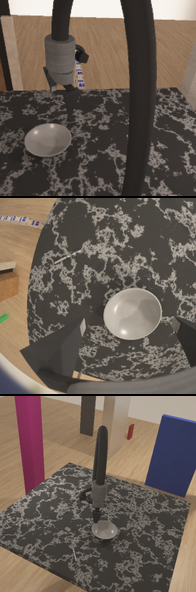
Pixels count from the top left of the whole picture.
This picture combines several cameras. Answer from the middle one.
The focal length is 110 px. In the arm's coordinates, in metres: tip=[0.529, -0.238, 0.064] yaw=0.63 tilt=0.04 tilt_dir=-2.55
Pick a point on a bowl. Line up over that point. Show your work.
Bowl: at (132, 313)
Where the gripper would land: (125, 293)
Offset right in the picture ≈ 0.021 m
Offset up in the picture ≈ -0.059 m
Picture right, in the arm's axes = (cos(yaw), sin(yaw)) = (cos(0.63), sin(0.63)) = (0.808, 0.589)
Picture up, in the arm's axes = (-sin(yaw), cos(yaw)) = (-0.589, 0.808)
Move = offset right × picture right + offset up × picture up = 0.021 × (0.808, 0.589) + (-0.059) × (-0.589, 0.808) = (0.052, -0.035) m
Target = tip + move = (0.529, -0.238) + (0.052, -0.035) = (0.581, -0.273) m
Distance to move = √(0.052² + (-0.035)²) = 0.063 m
Lined up to begin with (within 0.02 m)? 0.063 ≥ 0.02, so no
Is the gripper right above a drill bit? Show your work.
Drill bit: at (67, 256)
Where the gripper would land: (125, 293)
Offset right in the picture ≈ -0.138 m
Offset up in the picture ≈ 0.086 m
Picture right, in the arm's axes = (cos(yaw), sin(yaw)) = (cos(0.63), sin(0.63)) = (0.808, 0.589)
Picture up, in the arm's axes = (-sin(yaw), cos(yaw)) = (-0.589, 0.808)
Move = offset right × picture right + offset up × picture up = -0.138 × (0.808, 0.589) + 0.086 × (-0.589, 0.808) = (-0.162, -0.012) m
Target = tip + move = (0.529, -0.238) + (-0.162, -0.012) = (0.367, -0.250) m
Distance to move = √((-0.162)² + (-0.012)²) = 0.162 m
Lined up (within 0.02 m)? 0.162 ≥ 0.02, so no
